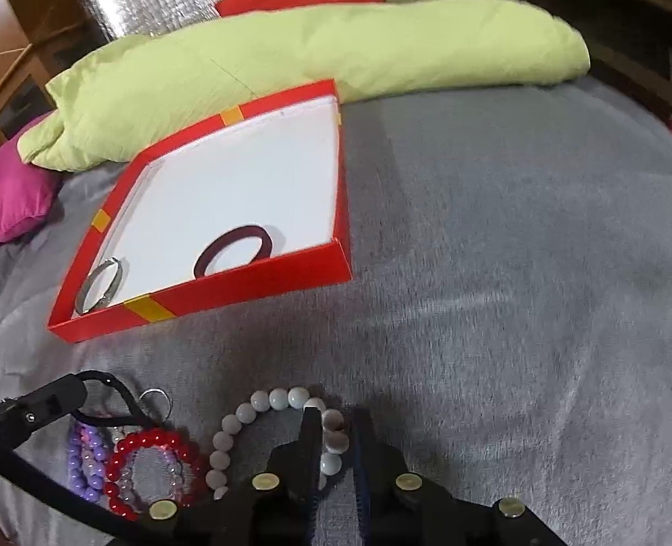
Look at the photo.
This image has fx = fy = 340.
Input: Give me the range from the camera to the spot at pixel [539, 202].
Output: Looks like 187 millimeters.
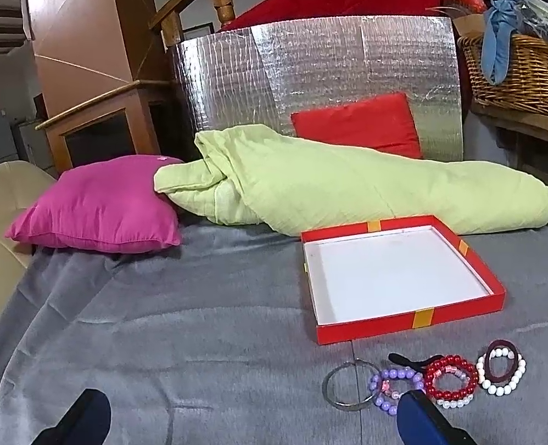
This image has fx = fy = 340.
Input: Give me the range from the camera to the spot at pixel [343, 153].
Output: Looks like 669 millimeters.
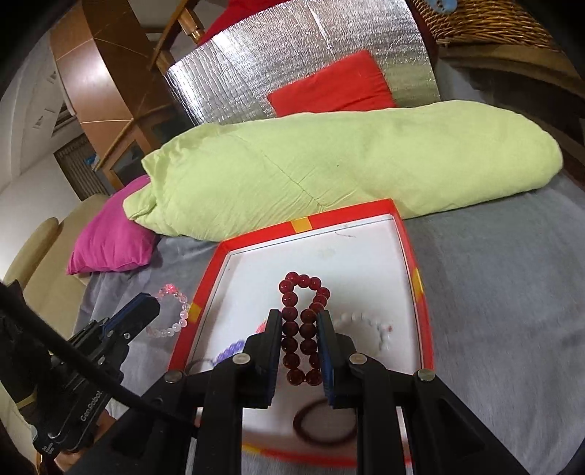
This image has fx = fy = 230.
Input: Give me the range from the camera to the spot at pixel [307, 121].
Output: Looks like 292 millimeters.
